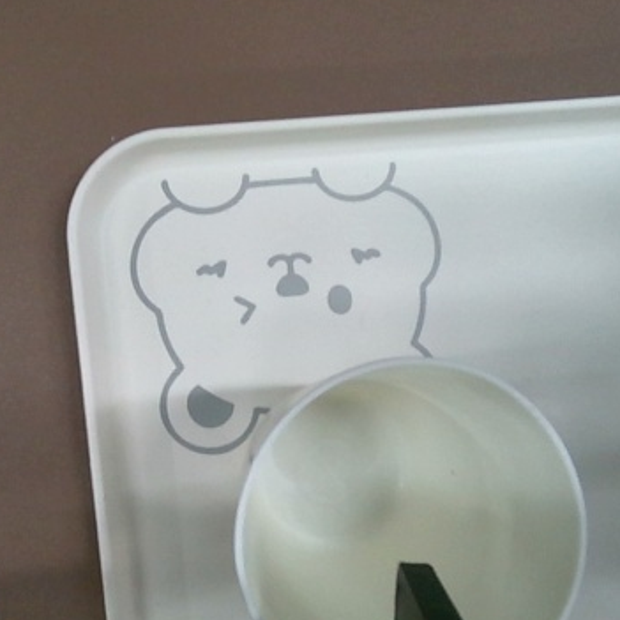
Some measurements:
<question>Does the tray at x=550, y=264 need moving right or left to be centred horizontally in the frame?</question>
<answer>left</answer>
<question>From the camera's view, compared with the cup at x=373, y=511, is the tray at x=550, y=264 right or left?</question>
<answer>right</answer>
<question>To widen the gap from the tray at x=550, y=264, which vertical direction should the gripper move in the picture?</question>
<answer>down</answer>
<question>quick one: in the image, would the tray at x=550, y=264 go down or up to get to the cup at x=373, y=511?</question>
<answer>down</answer>
